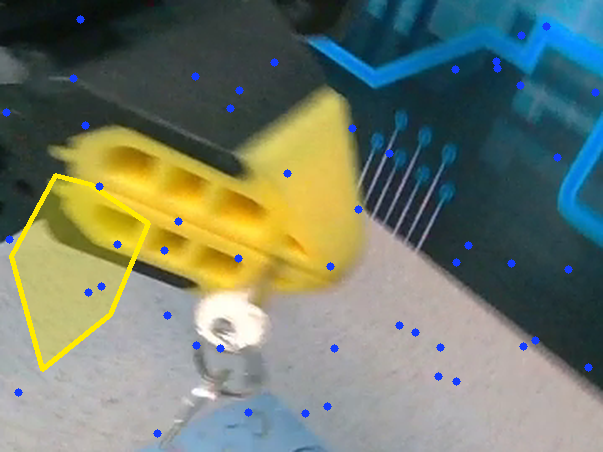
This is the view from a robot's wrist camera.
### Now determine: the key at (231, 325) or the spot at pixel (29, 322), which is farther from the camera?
My answer is the spot at pixel (29, 322).

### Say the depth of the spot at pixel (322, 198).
Roughly 14.4 cm from the viewpoint.

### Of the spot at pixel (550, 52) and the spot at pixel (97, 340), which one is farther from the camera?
It would be the spot at pixel (550, 52).

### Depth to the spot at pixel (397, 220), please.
Close to 78.1 cm.

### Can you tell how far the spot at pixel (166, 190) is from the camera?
Depth: 14.3 cm.

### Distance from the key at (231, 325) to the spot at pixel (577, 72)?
Straight line: 56.8 cm.

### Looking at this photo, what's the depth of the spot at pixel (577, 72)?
Approximately 60.4 cm.

